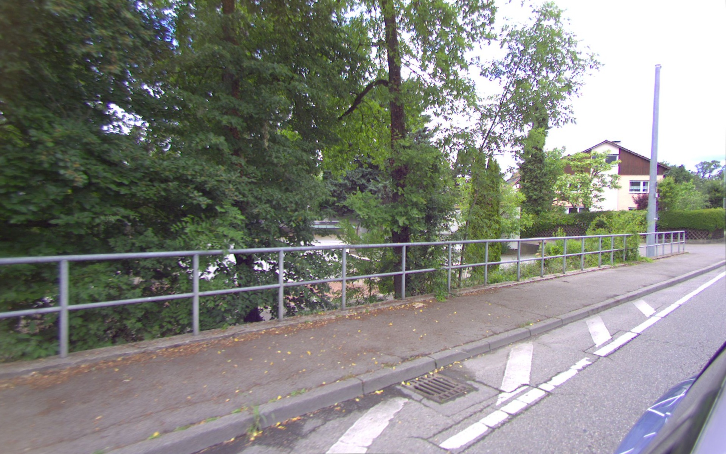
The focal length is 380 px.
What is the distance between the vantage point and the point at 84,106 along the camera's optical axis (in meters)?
4.80

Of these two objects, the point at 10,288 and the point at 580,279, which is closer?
the point at 10,288

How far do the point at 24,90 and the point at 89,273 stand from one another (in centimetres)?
190

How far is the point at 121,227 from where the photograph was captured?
4652mm

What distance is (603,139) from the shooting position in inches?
1480

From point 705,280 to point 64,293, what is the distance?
13843 mm

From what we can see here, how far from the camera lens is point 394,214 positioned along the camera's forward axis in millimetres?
7053

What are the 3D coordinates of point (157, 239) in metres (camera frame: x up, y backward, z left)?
(-0.21, -4.81, 2.57)

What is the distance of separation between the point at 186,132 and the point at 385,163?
3745 millimetres

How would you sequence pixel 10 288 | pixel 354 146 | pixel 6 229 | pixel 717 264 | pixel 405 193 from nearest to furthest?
pixel 10 288
pixel 6 229
pixel 405 193
pixel 354 146
pixel 717 264

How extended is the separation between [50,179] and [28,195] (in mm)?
225

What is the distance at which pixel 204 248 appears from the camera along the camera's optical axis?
14.8ft

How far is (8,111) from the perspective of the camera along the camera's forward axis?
3.46 m

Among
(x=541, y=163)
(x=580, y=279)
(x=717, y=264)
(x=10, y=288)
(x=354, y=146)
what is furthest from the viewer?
(x=541, y=163)

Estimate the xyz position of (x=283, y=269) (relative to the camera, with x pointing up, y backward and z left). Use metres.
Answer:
(-0.76, -6.31, 1.25)

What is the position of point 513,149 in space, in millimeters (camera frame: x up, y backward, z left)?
(1620, -8650, -3573)

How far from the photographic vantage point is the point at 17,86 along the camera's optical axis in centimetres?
372

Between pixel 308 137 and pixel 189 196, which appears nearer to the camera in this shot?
pixel 189 196

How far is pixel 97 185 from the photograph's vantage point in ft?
13.0

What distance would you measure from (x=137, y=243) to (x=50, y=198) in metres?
0.92

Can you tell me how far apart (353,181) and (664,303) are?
20843mm

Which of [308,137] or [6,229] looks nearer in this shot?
[6,229]

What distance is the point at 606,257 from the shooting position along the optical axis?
13166mm
